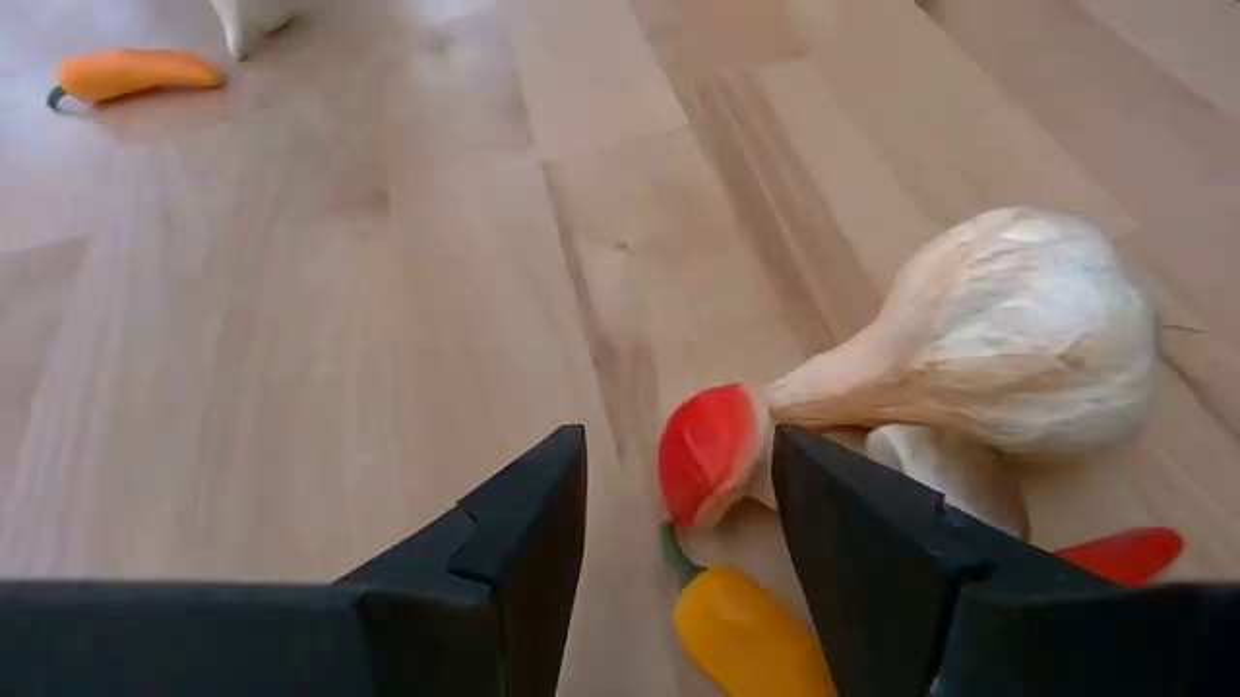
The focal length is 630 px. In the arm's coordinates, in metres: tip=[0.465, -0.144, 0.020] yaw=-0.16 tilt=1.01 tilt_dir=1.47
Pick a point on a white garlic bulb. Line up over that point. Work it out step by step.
White garlic bulb: pixel (1008, 359)
Spot straight below the gripper: (683, 471)
Error right in the picture ~ 0.052 m
Error up in the picture ~ 0.008 m
Picture right, in the arm's axes = (cos(yaw), sin(yaw)) = (cos(-0.16), sin(-0.16)) = (0.987, -0.159)
Picture up, in the arm's axes = (-sin(yaw), cos(yaw)) = (0.159, 0.987)
Move = error right * picture right + error up * picture up = 0.052 * (0.987, -0.159) + 0.008 * (0.159, 0.987) = (0.053, 0.000) m
Goal = tip + move = (0.465, -0.144) + (0.053, 0.000) = (0.518, -0.144) m
Distance to move = sqrt(0.053**2 + 0.000**2) = 0.053 m
Lined up before the move (within 0.02 m)? 0.053 >= 0.02, so no
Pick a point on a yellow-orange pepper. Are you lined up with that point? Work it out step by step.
Yellow-orange pepper: pixel (746, 630)
Spot straight below the gripper: (683, 471)
Error right in the picture ~ 0.009 m
Error up in the picture ~ -0.025 m
Picture right, in the arm's axes = (cos(yaw), sin(yaw)) = (cos(-0.16), sin(-0.16)) = (0.987, -0.159)
Picture up, in the arm's axes = (-sin(yaw), cos(yaw)) = (0.159, 0.987)
Move = error right * picture right + error up * picture up = 0.009 * (0.987, -0.159) + (-0.025) * (0.159, 0.987) = (0.005, -0.026) m
Goal = tip + move = (0.465, -0.144) + (0.005, -0.026) = (0.470, -0.170) m
Distance to move = sqrt(0.005**2 + (-0.026)**2) = 0.026 m
Lined up (within 0.02 m)? 0.026 >= 0.02, so no
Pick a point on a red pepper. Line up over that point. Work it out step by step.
Red pepper: pixel (1128, 556)
Spot straight below the gripper: (683, 471)
Error right in the picture ~ 0.075 m
Error up in the picture ~ -0.014 m
Picture right, in the arm's axes = (cos(yaw), sin(yaw)) = (cos(-0.16), sin(-0.16)) = (0.987, -0.159)
Picture up, in the arm's axes = (-sin(yaw), cos(yaw)) = (0.159, 0.987)
Move = error right * picture right + error up * picture up = 0.075 * (0.987, -0.159) + (-0.014) * (0.159, 0.987) = (0.072, -0.026) m
Goal = tip + move = (0.465, -0.144) + (0.072, -0.026) = (0.537, -0.170) m
Distance to move = sqrt(0.072**2 + (-0.026)**2) = 0.077 m
Lined up before the move (within 0.02 m)? 0.077 >= 0.02, so no
